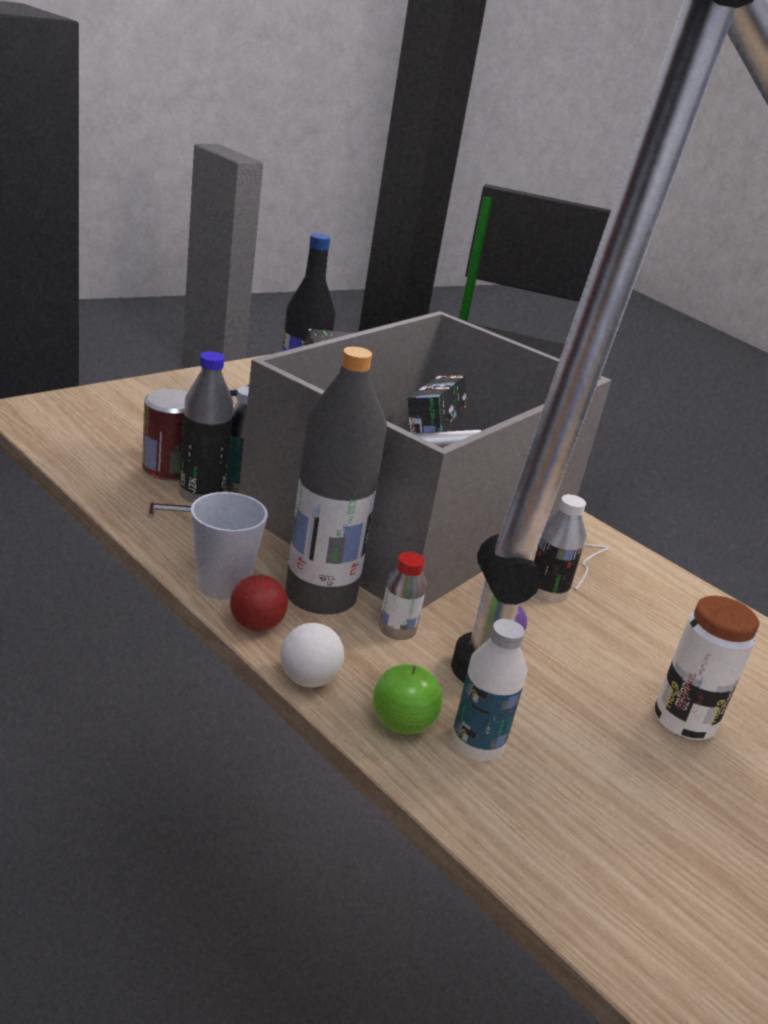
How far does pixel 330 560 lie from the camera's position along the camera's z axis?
1093mm

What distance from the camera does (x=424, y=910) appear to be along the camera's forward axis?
158.9cm

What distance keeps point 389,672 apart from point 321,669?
7.1cm

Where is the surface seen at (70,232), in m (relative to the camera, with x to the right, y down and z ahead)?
(-0.856, -0.763, 2.631)

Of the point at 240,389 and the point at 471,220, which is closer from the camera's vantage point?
the point at 240,389

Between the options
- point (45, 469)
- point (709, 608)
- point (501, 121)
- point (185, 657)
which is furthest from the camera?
point (501, 121)

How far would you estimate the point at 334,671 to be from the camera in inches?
39.08

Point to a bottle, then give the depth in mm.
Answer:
[560,550], 1191 mm

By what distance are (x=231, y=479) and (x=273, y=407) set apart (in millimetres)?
180

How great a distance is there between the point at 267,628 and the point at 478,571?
32.0 centimetres

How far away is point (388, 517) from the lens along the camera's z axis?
1127 millimetres

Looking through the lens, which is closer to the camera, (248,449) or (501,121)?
(248,449)

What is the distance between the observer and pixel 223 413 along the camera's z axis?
4.087ft

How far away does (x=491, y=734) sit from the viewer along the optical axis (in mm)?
944

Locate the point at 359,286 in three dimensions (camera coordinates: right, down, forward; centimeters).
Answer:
(-11.4, -104.7, 447.3)

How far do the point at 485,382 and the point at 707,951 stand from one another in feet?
2.85

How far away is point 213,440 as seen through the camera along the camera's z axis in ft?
4.13

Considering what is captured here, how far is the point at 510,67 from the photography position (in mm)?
4319
